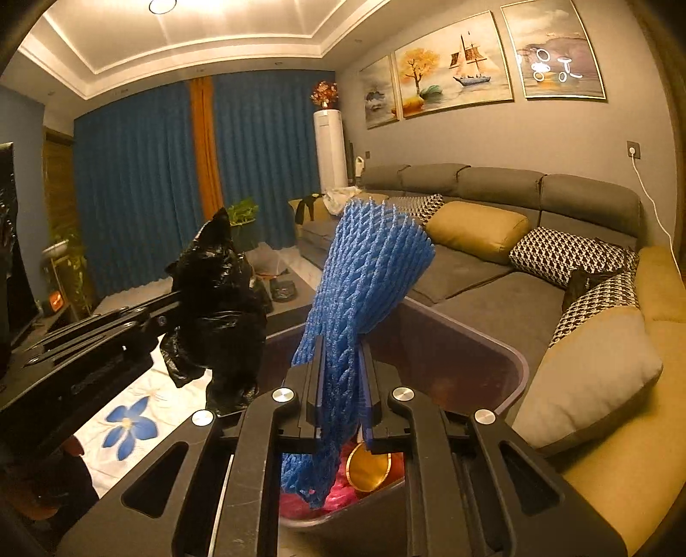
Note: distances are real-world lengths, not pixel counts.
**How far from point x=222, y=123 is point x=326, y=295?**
130.3 in

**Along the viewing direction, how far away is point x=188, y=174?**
98.9 in

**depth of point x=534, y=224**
47.0 in

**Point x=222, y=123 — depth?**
98.4 in

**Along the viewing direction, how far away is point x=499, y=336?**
26.5 in

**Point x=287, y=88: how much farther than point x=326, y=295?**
99.7 in

